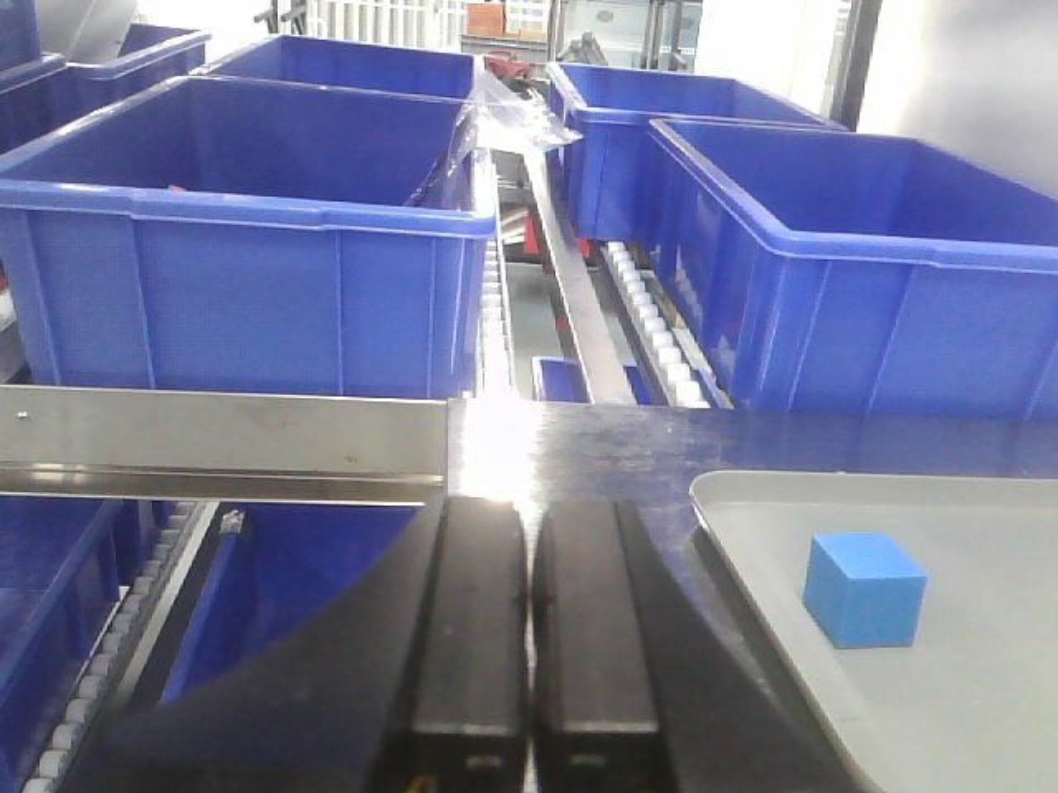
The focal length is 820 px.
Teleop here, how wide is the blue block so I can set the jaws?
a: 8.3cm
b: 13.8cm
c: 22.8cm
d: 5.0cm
d
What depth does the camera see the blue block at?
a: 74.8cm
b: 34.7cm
b
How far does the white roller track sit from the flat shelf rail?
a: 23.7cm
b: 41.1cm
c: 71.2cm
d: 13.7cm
b
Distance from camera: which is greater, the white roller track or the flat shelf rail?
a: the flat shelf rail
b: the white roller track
b
